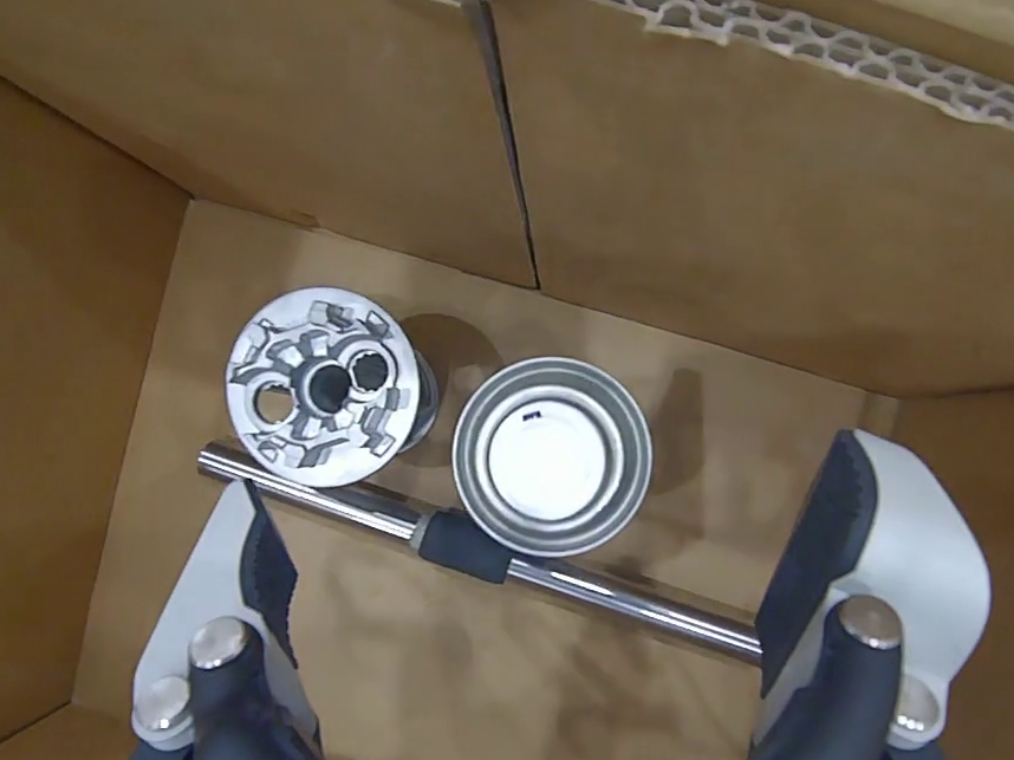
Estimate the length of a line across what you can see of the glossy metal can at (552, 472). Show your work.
Physical span: about 4.1 cm
Edges: (552, 357), (552, 558)
Span in pixels = 558 - 357 = 201 px
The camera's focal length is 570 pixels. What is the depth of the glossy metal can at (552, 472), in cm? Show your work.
Distance = focal length * physical span / span in pixels = 570 * 4.1 / 201 = 11.6 cm
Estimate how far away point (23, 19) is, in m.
0.10
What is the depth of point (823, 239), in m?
0.11
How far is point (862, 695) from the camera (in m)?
0.07
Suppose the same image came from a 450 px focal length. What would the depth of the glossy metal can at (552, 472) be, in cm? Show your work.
Distance = focal length * physical span / span in pixels = 450 * 4.1 / 201 = 9.2 cm
